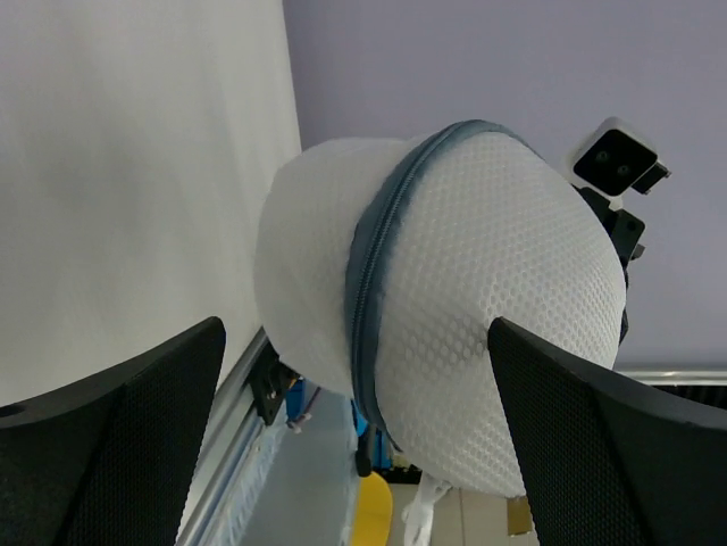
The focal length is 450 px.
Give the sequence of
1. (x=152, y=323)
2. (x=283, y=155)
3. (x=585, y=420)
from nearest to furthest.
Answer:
(x=585, y=420), (x=152, y=323), (x=283, y=155)

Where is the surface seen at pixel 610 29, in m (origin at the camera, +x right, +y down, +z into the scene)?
(0.341, -0.342, 0.612)

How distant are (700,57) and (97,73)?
737 mm

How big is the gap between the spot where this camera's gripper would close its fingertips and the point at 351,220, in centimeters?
3.8

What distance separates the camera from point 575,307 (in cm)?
16.4

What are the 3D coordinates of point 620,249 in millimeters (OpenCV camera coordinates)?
(168, -17, 290)

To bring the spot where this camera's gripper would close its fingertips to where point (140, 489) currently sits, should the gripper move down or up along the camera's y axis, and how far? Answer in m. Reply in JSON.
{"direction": "down", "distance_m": 0.026}

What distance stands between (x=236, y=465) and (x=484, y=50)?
626mm

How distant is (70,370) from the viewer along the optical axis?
226 mm

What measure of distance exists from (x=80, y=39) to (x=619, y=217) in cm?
34.3

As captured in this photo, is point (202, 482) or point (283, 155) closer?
point (202, 482)

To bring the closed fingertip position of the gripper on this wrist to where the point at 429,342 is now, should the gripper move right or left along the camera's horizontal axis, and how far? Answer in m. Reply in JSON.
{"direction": "right", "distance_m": 0.025}

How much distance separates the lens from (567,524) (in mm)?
94

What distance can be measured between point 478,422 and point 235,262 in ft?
1.039

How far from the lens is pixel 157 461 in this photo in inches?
3.87

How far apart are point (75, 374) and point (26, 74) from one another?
5.79 inches

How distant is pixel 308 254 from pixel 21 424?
0.110 m

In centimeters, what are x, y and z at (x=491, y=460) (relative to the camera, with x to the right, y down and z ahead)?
(4.4, 6.4, 15.3)

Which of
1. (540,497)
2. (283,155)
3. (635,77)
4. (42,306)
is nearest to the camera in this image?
(540,497)

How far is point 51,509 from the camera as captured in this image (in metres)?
0.067

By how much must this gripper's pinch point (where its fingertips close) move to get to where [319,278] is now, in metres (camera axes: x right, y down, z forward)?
(-0.013, -0.017, 0.013)

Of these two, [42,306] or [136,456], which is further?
[42,306]

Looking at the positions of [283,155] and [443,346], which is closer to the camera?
[443,346]

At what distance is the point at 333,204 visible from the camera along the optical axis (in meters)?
0.165

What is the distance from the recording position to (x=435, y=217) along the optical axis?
0.153 metres

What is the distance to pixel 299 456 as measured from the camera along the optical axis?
1.874 ft

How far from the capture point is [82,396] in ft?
0.272
